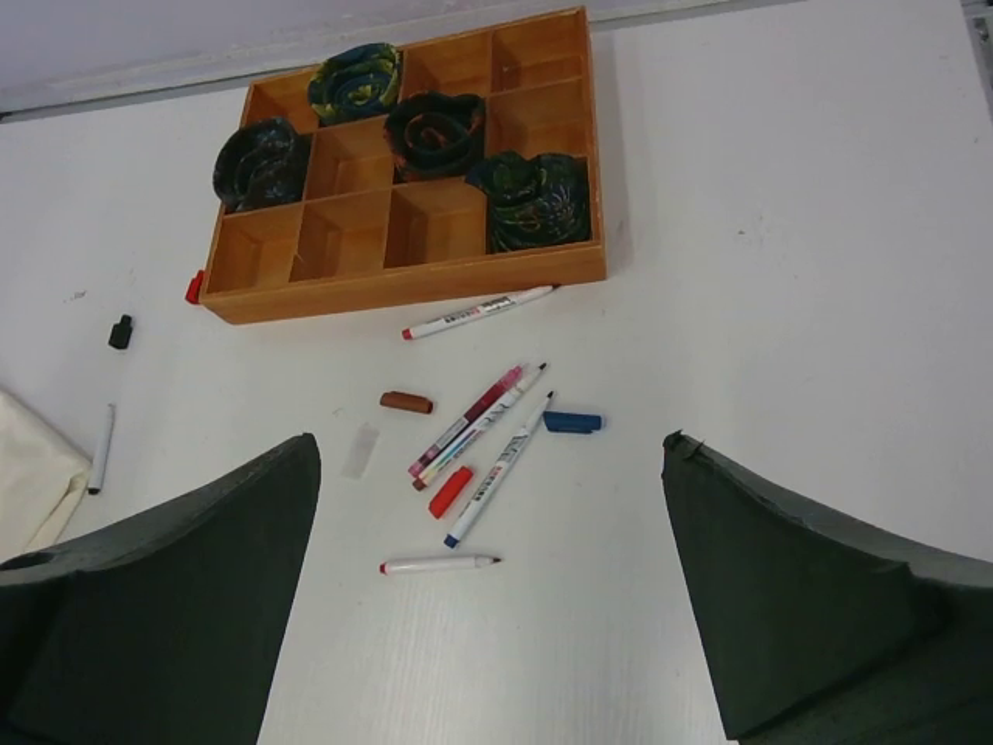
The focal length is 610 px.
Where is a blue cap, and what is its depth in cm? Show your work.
Location: (556, 419)
Opposite edges: (544, 421), (600, 424)
Span in the image = sqrt((600 - 544)^2 + (424 - 421)^2) = 56 px
Physical span ≈ 4.0 cm
Depth = focal length * physical span / span in the image = 610 * 4.0 / 56 = 43.6 cm
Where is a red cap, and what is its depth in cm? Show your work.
Location: (453, 488)
Opposite edges: (431, 514), (469, 467)
Span in the image = sqrt((469 - 431)^2 + (514 - 467)^2) = 60 px
Physical span ≈ 4.3 cm
Depth = focal length * physical span / span in the image = 610 * 4.3 / 60 = 43.7 cm
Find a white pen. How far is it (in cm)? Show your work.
Location: (522, 438)
Opposite edges: (449, 545), (553, 391)
Span in the image = sqrt((553 - 449)^2 + (545 - 391)^2) = 186 px
Physical span ≈ 13.4 cm
Depth = focal length * physical span / span in the image = 610 * 13.4 / 186 = 43.9 cm
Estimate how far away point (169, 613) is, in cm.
8.1
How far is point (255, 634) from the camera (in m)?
0.110
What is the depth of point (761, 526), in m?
0.095
